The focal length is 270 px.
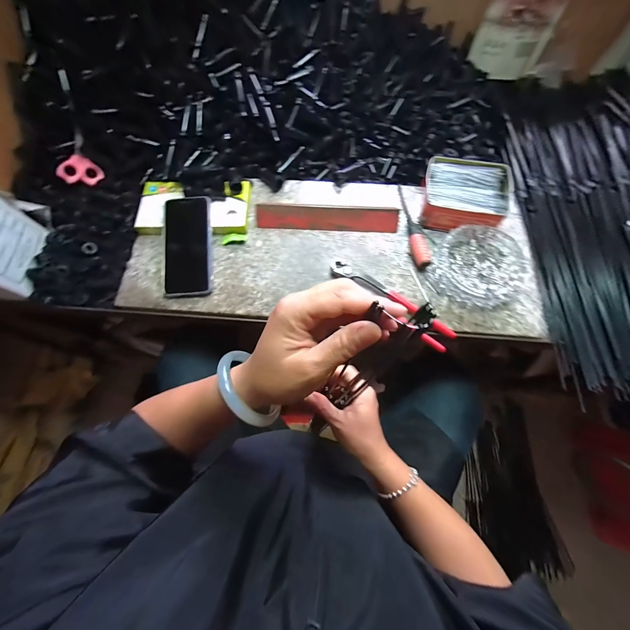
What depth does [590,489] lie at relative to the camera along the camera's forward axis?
36.62 inches

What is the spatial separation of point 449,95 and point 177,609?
29.13 inches

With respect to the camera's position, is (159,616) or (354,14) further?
(354,14)

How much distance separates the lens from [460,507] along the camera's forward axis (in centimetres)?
101.0

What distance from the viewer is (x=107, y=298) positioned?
1.455ft

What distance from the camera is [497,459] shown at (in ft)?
3.44

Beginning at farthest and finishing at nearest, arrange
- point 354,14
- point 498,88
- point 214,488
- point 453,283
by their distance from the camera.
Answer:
point 498,88
point 354,14
point 453,283
point 214,488

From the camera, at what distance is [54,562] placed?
16.6 cm

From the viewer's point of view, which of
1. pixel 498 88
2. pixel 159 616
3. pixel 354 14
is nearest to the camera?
pixel 159 616

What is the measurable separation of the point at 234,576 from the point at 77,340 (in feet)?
3.82

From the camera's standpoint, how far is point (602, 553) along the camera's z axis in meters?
0.92

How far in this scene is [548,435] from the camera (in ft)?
3.39

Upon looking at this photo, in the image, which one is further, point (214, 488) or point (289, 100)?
point (289, 100)

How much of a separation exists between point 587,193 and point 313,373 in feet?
1.86

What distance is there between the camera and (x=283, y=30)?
17.85 inches

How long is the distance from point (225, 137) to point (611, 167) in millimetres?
630

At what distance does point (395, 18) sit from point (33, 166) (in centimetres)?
71.2

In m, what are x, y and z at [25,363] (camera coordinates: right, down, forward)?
(-0.952, 0.158, 0.891)

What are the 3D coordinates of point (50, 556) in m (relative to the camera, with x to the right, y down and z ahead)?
(-0.164, 0.150, 0.168)

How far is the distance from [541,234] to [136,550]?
0.62 meters

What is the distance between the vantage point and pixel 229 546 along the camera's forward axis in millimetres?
212

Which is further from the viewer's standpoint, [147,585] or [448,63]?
[448,63]

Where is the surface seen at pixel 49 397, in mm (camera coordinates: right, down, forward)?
(-985, 305, 1007)
